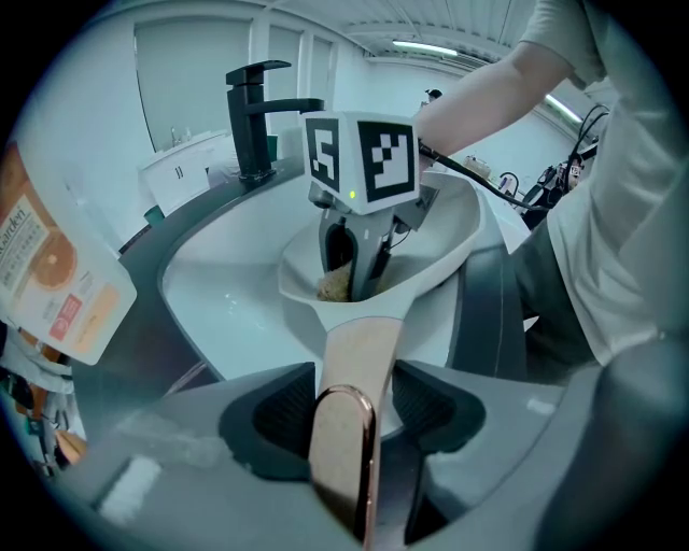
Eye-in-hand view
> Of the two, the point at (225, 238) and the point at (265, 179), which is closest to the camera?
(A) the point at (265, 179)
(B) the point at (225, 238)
B
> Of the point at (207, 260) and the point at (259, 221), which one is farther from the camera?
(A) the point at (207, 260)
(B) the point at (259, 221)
B
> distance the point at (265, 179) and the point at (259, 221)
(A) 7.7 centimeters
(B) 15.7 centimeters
A
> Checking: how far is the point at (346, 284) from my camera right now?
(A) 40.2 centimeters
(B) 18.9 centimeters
B
